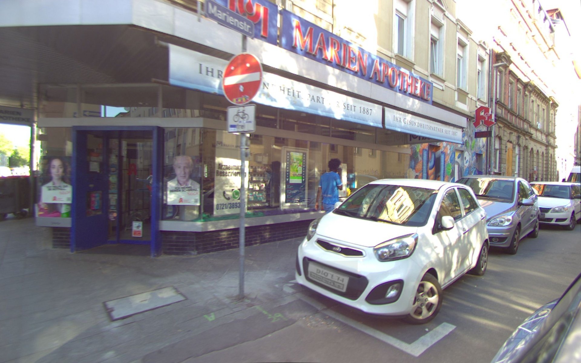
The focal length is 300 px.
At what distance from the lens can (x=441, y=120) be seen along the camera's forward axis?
28.4ft

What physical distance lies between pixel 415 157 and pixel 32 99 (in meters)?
11.1

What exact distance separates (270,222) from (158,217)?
215 cm

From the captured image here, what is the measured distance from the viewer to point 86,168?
5601 mm

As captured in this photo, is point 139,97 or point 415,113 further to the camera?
point 415,113

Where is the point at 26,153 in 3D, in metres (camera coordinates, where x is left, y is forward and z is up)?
(8.16, 9.41, 0.75)

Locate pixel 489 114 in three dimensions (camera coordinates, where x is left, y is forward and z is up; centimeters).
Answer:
(-925, 1367, 278)

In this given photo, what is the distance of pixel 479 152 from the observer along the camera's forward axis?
50.8ft

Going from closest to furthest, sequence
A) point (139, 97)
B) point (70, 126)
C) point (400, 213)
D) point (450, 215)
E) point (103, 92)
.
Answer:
point (450, 215), point (400, 213), point (70, 126), point (103, 92), point (139, 97)

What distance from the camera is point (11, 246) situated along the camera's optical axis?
5.89 m

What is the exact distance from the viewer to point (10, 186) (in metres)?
8.85

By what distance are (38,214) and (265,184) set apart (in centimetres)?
453

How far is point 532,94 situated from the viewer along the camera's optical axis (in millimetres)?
22012

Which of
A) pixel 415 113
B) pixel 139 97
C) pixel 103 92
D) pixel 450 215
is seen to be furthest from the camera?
pixel 415 113

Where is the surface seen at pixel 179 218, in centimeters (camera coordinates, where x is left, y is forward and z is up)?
(200, 561, -73)

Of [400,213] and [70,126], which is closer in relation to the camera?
[400,213]

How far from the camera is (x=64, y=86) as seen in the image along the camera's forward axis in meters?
5.69

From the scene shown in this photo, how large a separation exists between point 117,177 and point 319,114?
509 cm

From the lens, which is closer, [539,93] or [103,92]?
[103,92]

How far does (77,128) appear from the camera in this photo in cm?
538

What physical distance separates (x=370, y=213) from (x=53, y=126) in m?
5.79

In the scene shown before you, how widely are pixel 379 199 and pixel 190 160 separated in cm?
336

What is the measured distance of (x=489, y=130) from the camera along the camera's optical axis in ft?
45.0
